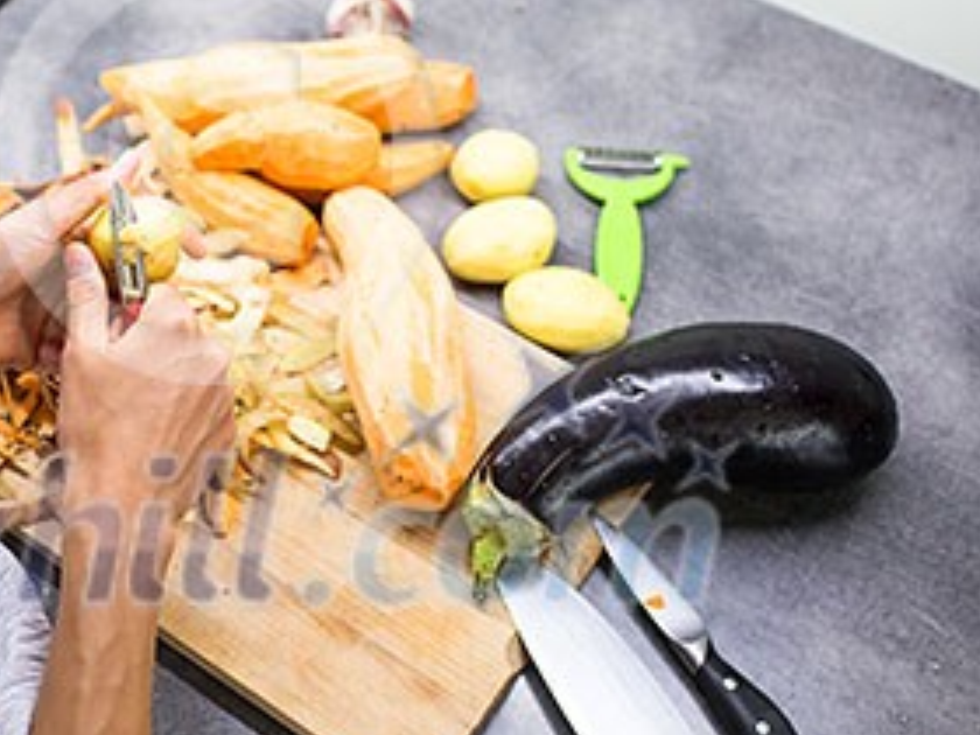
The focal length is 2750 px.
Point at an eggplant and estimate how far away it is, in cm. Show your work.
Pixel: (680, 428)
Edge pixels: (474, 481), (883, 379)
Size in pixels = √((883 - 474)² + (481 - 379)²) = 422 px
True size ≈ 20.2 cm
Depth = focal length × true size / size in pixels = 2750 × 20.2 / 422 = 131.6 cm
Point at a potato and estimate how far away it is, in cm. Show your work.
Pixel: (565, 309)
Edge pixels: (505, 295), (628, 327)
Size in pixels = √((628 - 505)² + (327 - 295)²) = 127 px
True size ≈ 6.4 cm
Depth = focal length × true size / size in pixels = 2750 × 6.4 / 127 = 138.6 cm
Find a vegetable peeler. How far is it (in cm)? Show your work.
Pixel: (621, 208)
Edge pixels: (621, 152), (628, 309)
Size in pixels = √((628 - 621)² + (309 - 152)²) = 157 px
True size ≈ 8.3 cm
Depth = focal length × true size / size in pixels = 2750 × 8.3 / 157 = 145.4 cm
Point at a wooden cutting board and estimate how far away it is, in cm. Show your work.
Pixel: (355, 607)
Edge pixels: (250, 698), (565, 369)
Size in pixels = √((565 - 250)² + (698 - 369)²) = 455 px
True size ≈ 21.7 cm
Depth = focal length × true size / size in pixels = 2750 × 21.7 / 455 = 131.2 cm
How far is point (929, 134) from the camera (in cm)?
149.8
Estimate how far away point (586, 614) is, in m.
1.304
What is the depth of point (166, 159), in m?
1.460
